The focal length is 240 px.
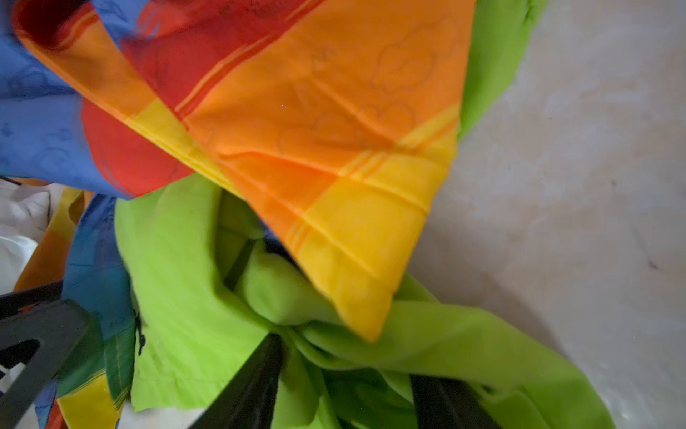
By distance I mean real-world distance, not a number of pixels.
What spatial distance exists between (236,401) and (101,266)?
176 millimetres

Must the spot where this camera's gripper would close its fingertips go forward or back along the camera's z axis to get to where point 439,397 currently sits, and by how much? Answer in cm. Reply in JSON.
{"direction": "back", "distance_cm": 2.9}

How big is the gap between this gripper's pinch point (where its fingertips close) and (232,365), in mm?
56

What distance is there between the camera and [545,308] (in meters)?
0.10

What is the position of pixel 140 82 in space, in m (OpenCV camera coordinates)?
(-0.077, -0.044, 0.090)

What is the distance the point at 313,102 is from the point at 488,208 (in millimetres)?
93

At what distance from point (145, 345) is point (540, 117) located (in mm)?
257

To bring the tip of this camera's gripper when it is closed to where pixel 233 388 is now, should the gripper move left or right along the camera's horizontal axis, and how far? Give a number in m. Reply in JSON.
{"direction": "left", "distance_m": 0.030}

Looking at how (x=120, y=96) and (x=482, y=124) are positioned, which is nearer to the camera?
(x=120, y=96)

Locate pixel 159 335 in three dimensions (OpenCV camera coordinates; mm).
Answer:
(-107, 68, 137)

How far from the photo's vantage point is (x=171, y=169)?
0.09 meters

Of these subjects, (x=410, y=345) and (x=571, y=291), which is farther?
(x=571, y=291)

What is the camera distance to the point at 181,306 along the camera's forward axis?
0.10m

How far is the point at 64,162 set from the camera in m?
0.09

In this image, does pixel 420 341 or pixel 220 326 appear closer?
pixel 420 341

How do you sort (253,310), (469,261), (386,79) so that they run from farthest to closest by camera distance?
(469,261), (253,310), (386,79)

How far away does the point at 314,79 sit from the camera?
71mm

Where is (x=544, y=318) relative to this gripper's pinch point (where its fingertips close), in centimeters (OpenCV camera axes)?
(8.5, -0.7, 0.7)

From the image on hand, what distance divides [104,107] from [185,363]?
122 mm

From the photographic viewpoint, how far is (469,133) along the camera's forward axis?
0.392 ft

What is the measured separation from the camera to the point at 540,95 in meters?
0.11

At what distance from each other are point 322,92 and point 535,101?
0.10 m

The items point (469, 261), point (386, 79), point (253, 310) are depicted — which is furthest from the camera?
point (469, 261)

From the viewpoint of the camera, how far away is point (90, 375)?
0.15 metres

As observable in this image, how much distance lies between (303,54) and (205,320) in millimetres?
101

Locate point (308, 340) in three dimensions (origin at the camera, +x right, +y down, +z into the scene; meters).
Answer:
(-0.014, 0.044, 0.086)

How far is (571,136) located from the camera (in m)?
0.10
